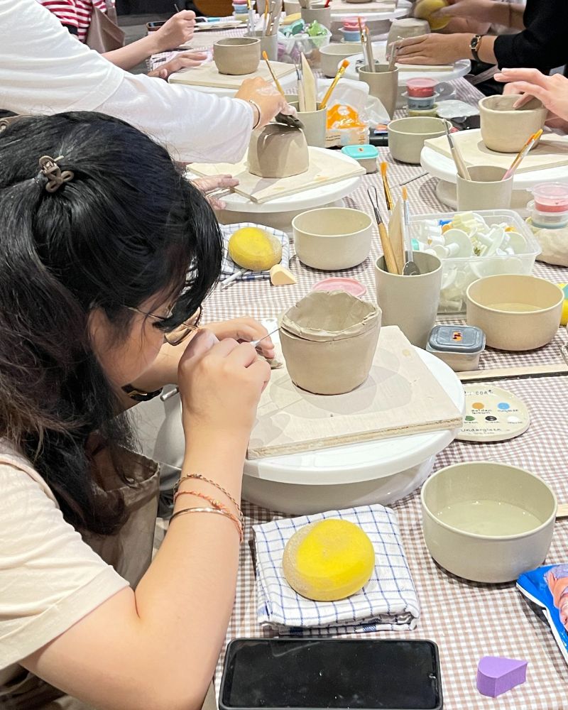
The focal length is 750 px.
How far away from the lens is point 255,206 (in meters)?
1.50

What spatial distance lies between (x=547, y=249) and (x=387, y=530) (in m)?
0.74

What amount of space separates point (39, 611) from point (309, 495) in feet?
1.07

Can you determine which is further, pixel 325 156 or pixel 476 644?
pixel 325 156

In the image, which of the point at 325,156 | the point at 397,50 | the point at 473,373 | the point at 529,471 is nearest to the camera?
the point at 529,471

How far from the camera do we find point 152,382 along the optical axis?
3.25ft

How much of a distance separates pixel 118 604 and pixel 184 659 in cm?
7

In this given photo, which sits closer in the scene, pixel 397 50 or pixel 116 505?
pixel 116 505

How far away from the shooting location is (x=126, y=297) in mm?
688

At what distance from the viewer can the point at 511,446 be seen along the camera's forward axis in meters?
0.93

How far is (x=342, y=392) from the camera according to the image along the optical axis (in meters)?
0.92

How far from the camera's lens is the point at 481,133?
1710 mm

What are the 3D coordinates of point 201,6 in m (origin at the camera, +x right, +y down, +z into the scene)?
(-0.64, -2.72, 5.81)

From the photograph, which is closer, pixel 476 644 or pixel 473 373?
pixel 476 644

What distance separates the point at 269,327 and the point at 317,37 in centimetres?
206

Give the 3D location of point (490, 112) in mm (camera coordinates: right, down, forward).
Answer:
(442, -520, 1599)

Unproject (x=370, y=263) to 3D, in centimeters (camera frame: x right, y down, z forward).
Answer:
(16, -17, 140)

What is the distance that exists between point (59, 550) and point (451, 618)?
36cm

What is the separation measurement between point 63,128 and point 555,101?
4.08 ft

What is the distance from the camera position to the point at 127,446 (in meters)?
0.83

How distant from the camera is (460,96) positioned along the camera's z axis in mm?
2326

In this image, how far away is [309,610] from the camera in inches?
27.2

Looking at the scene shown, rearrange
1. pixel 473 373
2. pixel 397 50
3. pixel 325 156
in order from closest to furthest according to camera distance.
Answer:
pixel 473 373
pixel 325 156
pixel 397 50
